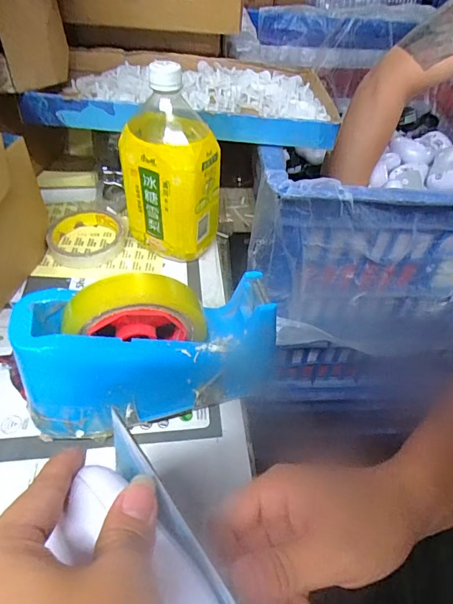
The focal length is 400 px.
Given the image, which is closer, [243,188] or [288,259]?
[288,259]

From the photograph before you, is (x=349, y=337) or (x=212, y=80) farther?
(x=349, y=337)

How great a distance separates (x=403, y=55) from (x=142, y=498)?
26.16 inches

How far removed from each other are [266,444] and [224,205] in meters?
0.472

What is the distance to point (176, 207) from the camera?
0.420 meters

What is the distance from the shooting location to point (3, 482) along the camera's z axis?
303mm

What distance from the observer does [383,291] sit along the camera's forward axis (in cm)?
54.9

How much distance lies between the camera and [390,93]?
1.984 ft

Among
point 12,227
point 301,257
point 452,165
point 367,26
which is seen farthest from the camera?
point 367,26

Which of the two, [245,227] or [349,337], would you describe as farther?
[349,337]

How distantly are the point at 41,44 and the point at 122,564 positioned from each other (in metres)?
0.538

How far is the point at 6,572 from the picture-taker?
11.9 cm

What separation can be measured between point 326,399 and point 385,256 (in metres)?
0.340

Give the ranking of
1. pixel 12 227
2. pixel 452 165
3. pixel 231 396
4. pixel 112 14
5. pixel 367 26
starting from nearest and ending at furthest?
pixel 231 396 < pixel 12 227 < pixel 112 14 < pixel 452 165 < pixel 367 26

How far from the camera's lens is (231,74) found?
1.902 ft

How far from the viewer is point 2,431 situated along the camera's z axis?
33.1 cm

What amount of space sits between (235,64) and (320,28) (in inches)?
21.42

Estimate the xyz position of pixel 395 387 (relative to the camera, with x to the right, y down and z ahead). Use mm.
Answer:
(314, 158, 746)

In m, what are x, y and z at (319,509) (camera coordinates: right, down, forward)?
(0.048, 0.107, 0.209)

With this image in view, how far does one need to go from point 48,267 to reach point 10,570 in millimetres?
394

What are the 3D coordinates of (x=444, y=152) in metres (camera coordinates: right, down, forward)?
(0.380, -0.260, 0.695)

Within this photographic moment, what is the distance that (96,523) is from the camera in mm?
178

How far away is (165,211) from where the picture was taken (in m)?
0.427
